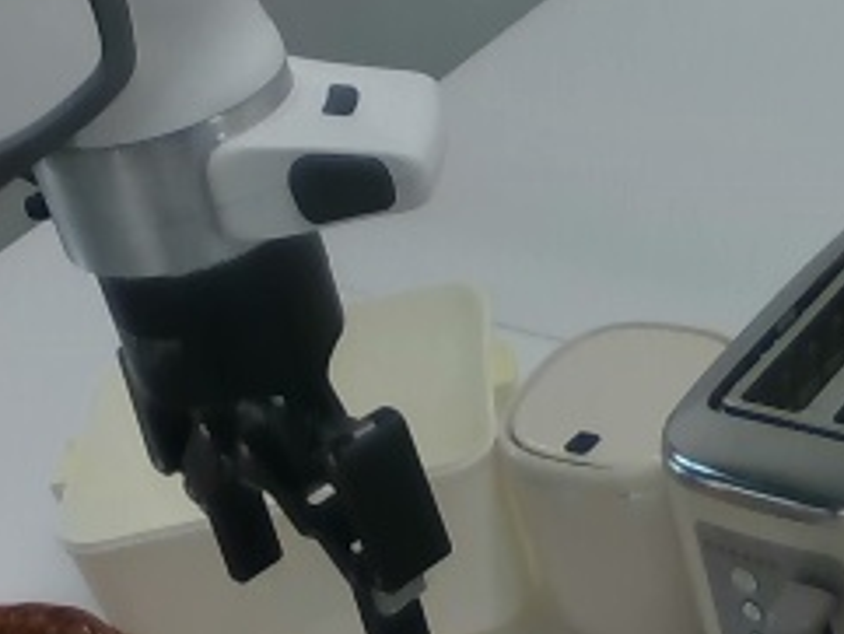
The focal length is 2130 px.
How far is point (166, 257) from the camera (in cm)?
66.1
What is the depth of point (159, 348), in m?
0.689
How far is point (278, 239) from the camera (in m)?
0.697
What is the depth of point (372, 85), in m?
0.686
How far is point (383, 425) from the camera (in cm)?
69.6
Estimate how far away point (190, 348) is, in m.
0.686
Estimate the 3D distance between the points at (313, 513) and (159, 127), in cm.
15.0
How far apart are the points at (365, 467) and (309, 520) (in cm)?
4.2
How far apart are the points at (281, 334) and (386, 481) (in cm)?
5.9
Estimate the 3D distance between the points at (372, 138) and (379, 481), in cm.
11.6
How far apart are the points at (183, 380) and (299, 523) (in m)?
0.067
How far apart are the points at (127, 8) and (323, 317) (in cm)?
13.5
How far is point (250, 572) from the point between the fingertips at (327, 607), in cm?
4.3
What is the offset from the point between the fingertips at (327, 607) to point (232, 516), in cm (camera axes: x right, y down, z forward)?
-3.7, -3.2, 1.4
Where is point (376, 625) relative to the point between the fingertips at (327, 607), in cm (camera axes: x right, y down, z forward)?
2.3, -0.1, -5.0
